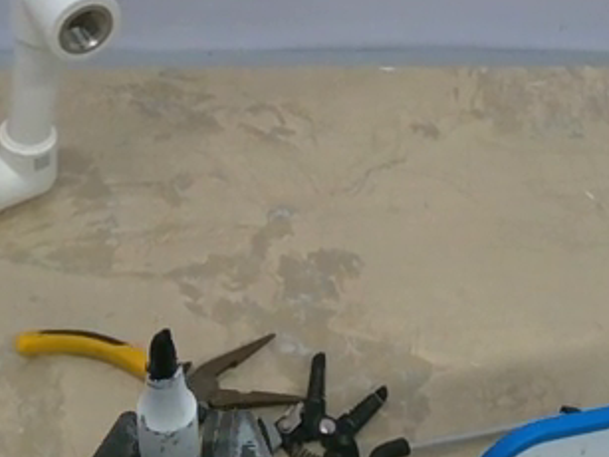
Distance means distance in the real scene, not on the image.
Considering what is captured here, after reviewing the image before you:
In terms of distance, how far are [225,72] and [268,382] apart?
261mm

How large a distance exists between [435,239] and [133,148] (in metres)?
0.21

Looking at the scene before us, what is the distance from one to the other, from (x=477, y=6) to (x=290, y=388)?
16.13 inches

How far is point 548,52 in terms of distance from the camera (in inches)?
31.68

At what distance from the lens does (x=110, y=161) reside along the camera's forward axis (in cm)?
55.8

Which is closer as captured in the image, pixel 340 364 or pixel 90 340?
pixel 90 340

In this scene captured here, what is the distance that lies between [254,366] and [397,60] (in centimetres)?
34.0

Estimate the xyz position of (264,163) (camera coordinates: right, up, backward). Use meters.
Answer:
(-0.029, 0.044, -0.597)

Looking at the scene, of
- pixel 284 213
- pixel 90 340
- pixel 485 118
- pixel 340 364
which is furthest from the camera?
pixel 485 118

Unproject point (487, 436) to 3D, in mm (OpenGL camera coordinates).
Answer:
(107, -124, -509)

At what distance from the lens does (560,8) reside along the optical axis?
782 mm

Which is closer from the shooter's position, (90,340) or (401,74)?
(90,340)

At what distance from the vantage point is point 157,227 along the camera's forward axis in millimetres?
535

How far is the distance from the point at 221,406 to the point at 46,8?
0.23 meters

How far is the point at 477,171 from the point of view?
657mm

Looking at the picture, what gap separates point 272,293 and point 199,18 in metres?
0.24

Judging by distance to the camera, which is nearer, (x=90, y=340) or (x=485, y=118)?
(x=90, y=340)

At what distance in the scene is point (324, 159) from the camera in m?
0.62

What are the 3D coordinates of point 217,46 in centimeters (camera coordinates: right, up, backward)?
(-7.0, 14.2, -68.0)

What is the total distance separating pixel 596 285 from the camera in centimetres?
61.7

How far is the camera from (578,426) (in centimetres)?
26.1

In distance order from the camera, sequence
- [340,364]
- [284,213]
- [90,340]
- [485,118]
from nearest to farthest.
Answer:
[90,340], [340,364], [284,213], [485,118]

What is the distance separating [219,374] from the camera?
0.48 meters
